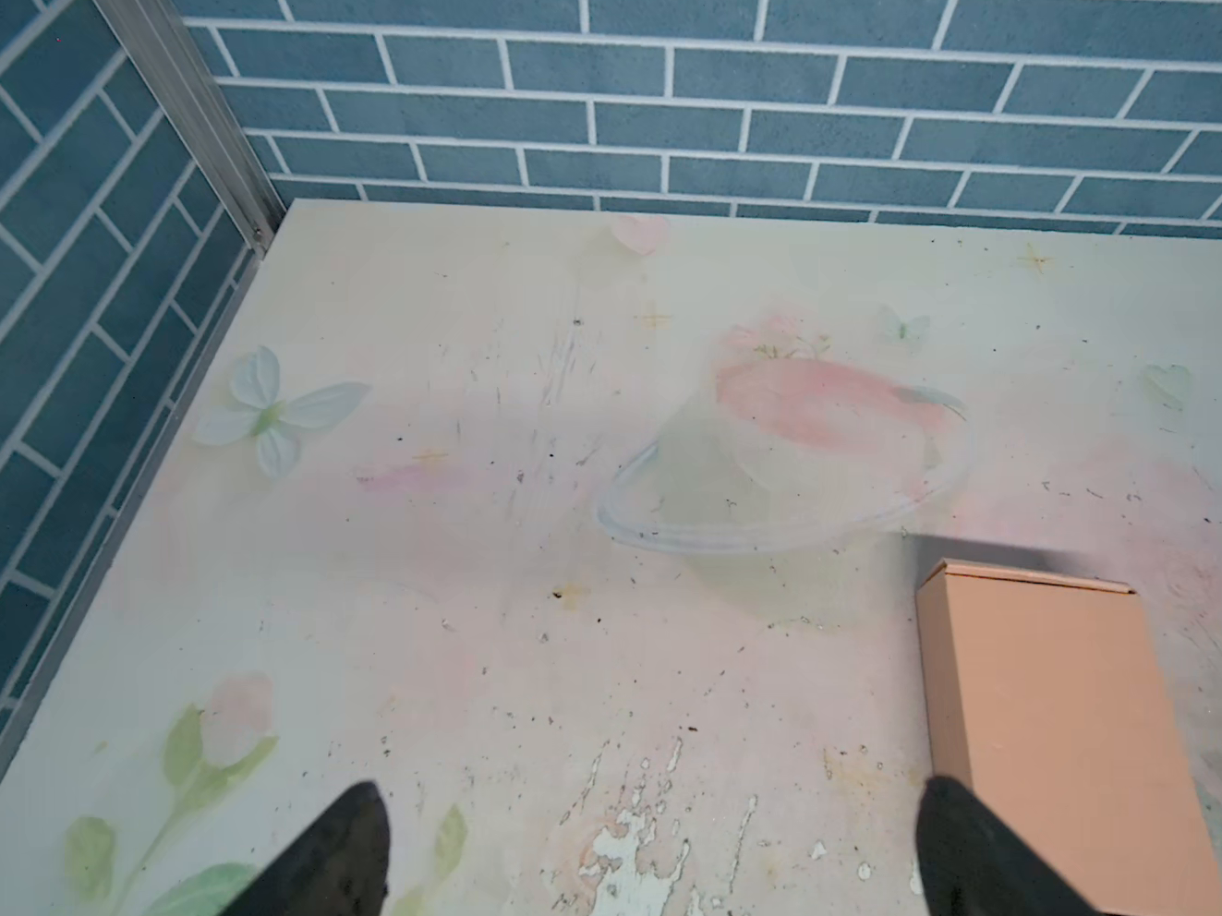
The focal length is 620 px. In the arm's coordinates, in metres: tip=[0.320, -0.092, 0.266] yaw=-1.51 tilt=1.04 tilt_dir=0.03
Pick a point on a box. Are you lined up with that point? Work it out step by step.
Box: pixel (1055, 736)
Where the gripper would land if it went straight down: (619, 860)
Gap right in the image ≈ 0.214 m
Gap up in the image ≈ 0.045 m
Image right, in the arm's axes = (cos(yaw), sin(yaw)) = (cos(-1.51), sin(-1.51)) = (0.061, -0.998)
Image up, in the arm's axes = (-sin(yaw), cos(yaw)) = (0.998, 0.061)
Move = gap right × image right + gap up × image up = 0.214 × (0.061, -0.998) + 0.045 × (0.998, 0.061) = (0.058, -0.211) m
New position = tip + move = (0.320, -0.092) + (0.058, -0.211) = (0.378, -0.303) m
Length of the move = √(0.058² + (-0.211)²) = 0.219 m
Lined up (within 0.02 m)? 0.219 ≥ 0.02, so no
